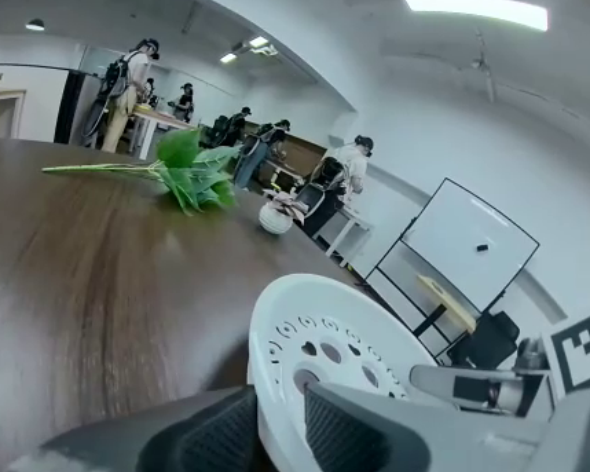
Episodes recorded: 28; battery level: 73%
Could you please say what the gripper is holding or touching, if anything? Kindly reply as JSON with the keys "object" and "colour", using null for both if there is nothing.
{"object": "round basket-like item with cut-out holes", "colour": "white"}
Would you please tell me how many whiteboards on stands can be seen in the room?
There is one whiteboard on a stand.
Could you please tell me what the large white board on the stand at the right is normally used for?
Writing and drawing with markers
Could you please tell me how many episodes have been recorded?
28 episodes have been recorded.
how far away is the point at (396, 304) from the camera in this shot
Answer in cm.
239.7
